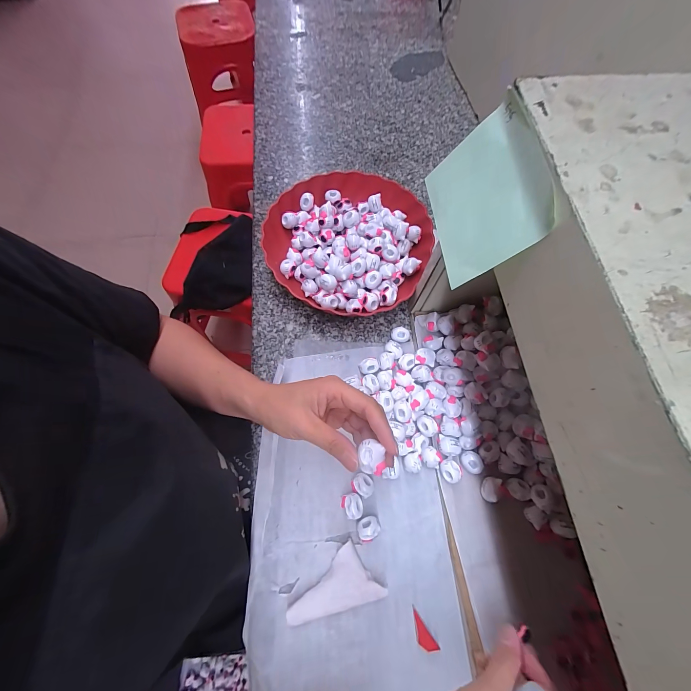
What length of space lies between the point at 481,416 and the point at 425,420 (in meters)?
0.068

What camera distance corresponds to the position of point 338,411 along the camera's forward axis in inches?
10.12

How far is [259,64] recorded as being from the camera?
2.330 feet

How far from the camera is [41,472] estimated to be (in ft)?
0.536

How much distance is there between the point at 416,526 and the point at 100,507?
11.64 inches

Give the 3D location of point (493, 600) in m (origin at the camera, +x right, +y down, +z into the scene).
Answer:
(0.151, 0.260, 0.300)

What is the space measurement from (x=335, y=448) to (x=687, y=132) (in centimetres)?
28.5

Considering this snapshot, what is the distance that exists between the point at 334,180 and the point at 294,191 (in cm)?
6.9

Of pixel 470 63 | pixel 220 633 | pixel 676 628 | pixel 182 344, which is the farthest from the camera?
pixel 470 63

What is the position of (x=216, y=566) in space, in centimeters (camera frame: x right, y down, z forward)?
(-10.9, 18.7, 24.9)

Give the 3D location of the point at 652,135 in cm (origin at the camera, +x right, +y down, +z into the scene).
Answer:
(16.8, -11.5, 16.1)

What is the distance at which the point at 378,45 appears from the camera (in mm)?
817

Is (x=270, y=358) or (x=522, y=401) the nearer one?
(x=522, y=401)

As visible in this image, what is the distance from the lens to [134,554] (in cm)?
19.2

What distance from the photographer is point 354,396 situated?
0.232 m

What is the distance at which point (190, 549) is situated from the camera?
0.744ft

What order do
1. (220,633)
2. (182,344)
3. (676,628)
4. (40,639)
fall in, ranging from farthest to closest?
(220,633), (182,344), (40,639), (676,628)

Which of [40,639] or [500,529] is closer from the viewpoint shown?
[40,639]

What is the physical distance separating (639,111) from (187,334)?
415mm

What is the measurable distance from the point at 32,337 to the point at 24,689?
0.176 meters

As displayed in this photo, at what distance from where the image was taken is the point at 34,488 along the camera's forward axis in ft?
0.525

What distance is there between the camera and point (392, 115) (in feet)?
2.147

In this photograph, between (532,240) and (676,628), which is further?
(532,240)
